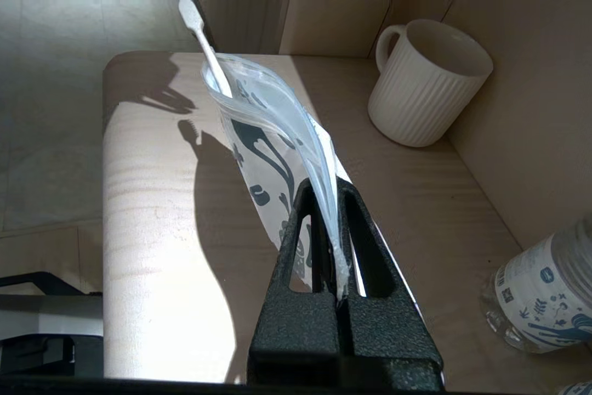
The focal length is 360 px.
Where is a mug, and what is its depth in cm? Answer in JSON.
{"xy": [437, 67], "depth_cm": 30.5}
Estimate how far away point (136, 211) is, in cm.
27.0
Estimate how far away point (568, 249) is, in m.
0.217
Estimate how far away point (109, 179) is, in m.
0.289
